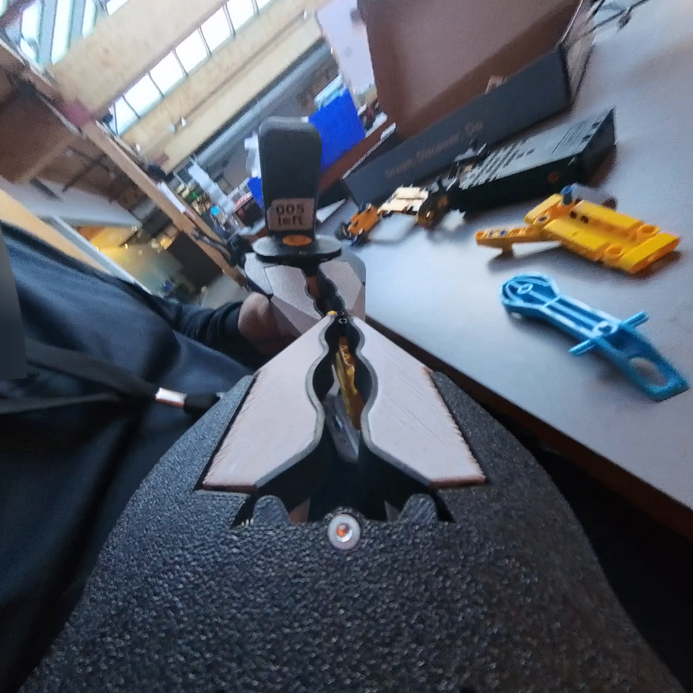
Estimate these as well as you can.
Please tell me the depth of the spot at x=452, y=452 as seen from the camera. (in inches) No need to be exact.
about 3 in
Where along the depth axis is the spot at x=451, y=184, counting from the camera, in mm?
about 272 mm
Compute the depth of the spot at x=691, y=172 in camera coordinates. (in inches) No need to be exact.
about 6 in
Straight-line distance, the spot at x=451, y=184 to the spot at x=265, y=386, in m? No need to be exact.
about 0.27 m
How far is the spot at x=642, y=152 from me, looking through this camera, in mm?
about 198 mm
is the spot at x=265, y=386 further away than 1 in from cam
yes
